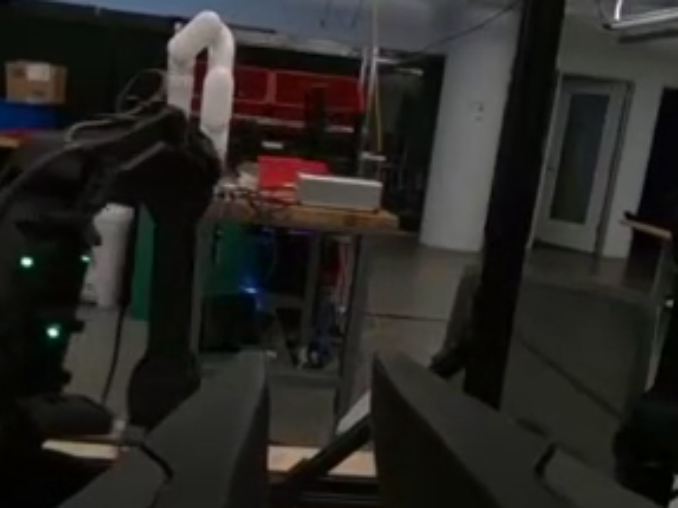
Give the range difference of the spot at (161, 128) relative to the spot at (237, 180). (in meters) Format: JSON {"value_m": -2.19}
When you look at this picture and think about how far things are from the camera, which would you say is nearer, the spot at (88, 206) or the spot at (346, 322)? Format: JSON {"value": "spot at (88, 206)"}
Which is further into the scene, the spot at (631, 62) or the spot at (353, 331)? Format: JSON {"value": "spot at (631, 62)"}
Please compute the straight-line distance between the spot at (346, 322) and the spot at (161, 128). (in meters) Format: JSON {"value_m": 2.59}
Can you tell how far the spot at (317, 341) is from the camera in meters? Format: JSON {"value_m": 3.60}
